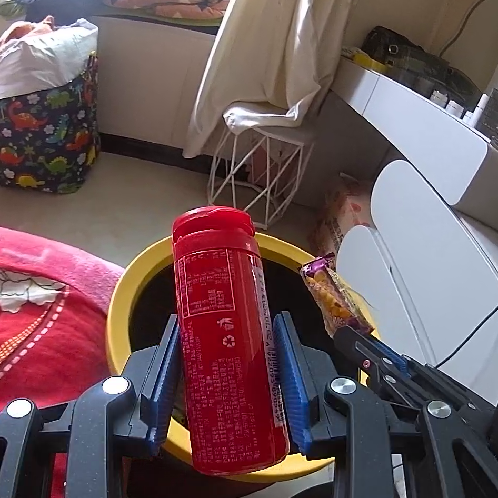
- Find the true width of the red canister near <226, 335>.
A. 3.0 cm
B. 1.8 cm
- A. 3.0 cm
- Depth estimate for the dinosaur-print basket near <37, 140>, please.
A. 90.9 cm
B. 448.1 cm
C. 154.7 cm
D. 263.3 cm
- A. 90.9 cm
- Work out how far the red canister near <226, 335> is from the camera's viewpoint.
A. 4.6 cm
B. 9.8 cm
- B. 9.8 cm
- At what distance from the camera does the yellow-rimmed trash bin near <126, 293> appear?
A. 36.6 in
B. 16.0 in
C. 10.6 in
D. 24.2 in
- C. 10.6 in
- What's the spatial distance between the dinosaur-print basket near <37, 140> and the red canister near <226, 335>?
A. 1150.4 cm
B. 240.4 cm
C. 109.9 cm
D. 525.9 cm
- C. 109.9 cm
